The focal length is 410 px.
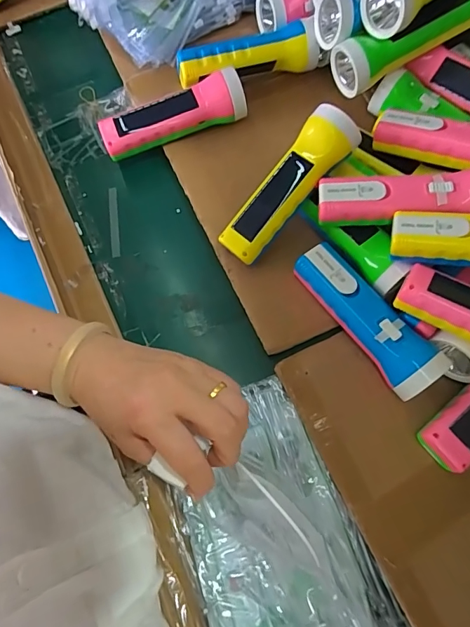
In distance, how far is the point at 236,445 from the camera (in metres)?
0.27

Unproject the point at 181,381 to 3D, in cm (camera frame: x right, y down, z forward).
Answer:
(-3.5, 4.5, 27.3)

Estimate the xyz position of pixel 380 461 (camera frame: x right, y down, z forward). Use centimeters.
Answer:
(13.1, 13.2, 37.0)

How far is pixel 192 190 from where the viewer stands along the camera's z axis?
46.2 cm

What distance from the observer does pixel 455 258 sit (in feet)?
1.13

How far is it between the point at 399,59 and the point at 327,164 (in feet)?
0.54

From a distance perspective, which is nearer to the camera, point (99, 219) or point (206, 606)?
point (206, 606)

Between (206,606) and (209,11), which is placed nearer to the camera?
(206,606)

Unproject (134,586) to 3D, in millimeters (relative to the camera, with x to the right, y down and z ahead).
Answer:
(-67, 182, 275)

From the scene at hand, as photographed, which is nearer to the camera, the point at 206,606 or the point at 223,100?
the point at 206,606

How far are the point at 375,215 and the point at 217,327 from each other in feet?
0.61

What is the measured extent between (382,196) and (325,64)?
0.22 m

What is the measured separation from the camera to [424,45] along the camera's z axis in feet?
1.42

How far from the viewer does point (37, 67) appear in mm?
556

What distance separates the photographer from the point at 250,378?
1.344ft

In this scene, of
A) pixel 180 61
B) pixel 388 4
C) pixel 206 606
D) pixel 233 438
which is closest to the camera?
pixel 233 438

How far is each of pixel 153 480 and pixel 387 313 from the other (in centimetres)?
26.4

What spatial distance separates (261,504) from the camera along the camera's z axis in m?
0.34

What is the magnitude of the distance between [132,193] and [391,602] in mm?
478

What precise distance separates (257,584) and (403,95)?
0.50 meters

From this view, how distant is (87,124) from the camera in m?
0.51

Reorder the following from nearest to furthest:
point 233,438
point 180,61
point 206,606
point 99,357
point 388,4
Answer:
point 233,438, point 99,357, point 206,606, point 388,4, point 180,61

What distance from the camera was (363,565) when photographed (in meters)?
0.35
